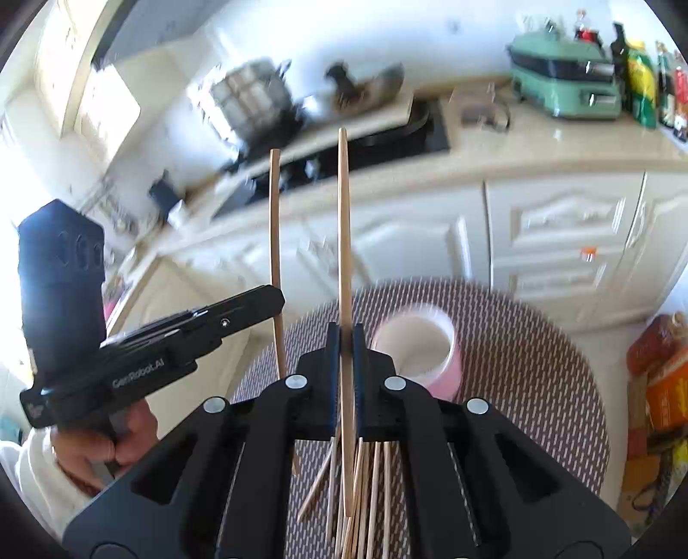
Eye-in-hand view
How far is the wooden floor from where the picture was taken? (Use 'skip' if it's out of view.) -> skip
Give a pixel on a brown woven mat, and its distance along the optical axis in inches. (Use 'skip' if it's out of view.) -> (x=537, y=344), 10 inches
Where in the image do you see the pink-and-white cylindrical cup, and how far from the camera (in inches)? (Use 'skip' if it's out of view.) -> (x=424, y=348), 10 inches
